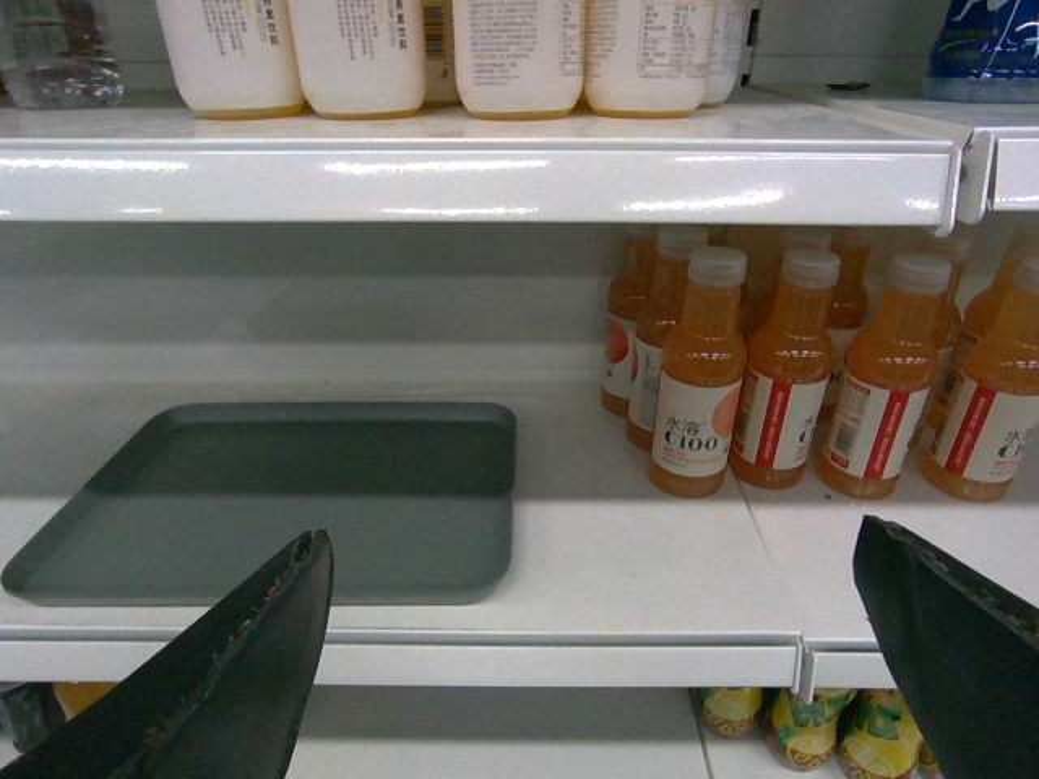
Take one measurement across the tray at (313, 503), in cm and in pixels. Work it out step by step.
Real span: about 35.0 cm
Edge pixels: (67, 503), (510, 503)
Span in pixels = 510 - 67 = 443 px
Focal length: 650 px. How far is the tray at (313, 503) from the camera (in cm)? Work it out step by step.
Depth = focal length * real span / span in pixels = 650 * 35.0 / 443 = 51.4 cm
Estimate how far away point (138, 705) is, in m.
0.065
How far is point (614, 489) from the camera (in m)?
0.548
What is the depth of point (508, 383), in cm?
69.4
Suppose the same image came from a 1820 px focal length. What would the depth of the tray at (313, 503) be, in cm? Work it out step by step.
Depth = focal length * real span / span in pixels = 1820 * 35.0 / 443 = 143.8 cm
